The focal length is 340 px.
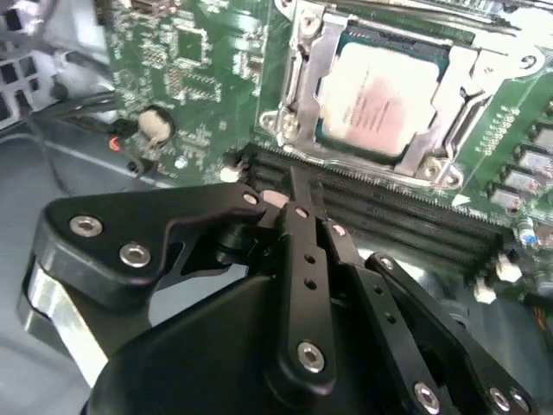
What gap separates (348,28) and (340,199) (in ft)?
0.29

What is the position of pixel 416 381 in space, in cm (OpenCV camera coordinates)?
(2.8, 3.5, 6.7)

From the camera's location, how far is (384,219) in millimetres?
190

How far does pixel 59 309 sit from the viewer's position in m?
0.07

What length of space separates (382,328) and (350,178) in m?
0.11

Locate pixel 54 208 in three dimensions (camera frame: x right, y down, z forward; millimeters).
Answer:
(-45, 1, 69)

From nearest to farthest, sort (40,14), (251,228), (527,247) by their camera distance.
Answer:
1. (251,228)
2. (527,247)
3. (40,14)

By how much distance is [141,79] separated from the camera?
189 millimetres

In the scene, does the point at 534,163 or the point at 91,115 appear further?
the point at 91,115

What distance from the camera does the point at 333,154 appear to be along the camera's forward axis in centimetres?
17.3

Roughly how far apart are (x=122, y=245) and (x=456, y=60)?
0.429 feet

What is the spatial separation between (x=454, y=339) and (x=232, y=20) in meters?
0.15

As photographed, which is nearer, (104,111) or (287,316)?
(287,316)

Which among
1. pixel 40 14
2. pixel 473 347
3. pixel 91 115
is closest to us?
pixel 473 347

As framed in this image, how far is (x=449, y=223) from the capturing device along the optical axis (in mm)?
177

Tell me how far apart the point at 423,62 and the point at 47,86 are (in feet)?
0.77

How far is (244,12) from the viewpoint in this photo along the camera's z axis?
149mm

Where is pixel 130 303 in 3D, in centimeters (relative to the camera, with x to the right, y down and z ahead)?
(-2.9, 2.0, 6.8)

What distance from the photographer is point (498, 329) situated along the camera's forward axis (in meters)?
0.18

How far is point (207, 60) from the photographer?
16.9 cm

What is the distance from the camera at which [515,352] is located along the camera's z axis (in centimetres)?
17.4

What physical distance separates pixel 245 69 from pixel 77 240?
12.6 cm
